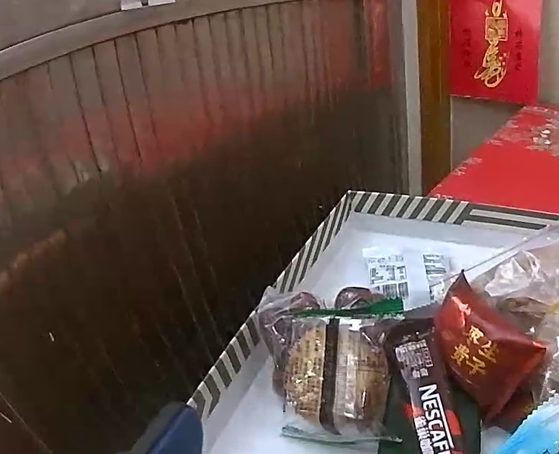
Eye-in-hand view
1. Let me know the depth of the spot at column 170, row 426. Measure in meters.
Approximately 0.093m.
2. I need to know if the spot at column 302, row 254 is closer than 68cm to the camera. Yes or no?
Yes.
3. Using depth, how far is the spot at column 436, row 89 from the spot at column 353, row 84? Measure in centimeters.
Approximately 21.6cm.
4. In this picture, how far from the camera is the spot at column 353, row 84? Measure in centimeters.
Approximately 63.8cm.
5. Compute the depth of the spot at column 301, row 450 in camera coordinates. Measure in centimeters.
Approximately 20.0cm.
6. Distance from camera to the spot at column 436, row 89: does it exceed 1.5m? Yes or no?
No.
